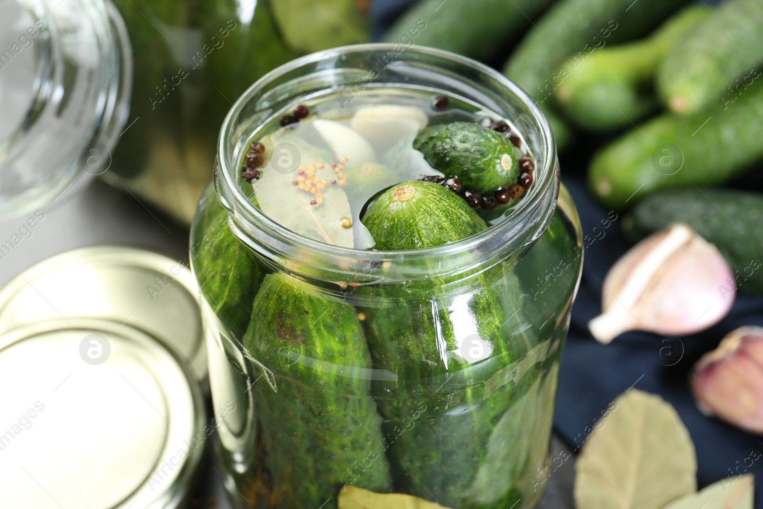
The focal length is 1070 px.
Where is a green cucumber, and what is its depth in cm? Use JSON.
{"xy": [223, 264], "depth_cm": 27.5}
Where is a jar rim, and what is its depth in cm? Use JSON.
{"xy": [449, 250], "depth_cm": 24.5}
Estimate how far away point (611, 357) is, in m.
0.40
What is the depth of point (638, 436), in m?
0.35
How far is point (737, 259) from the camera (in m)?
0.41
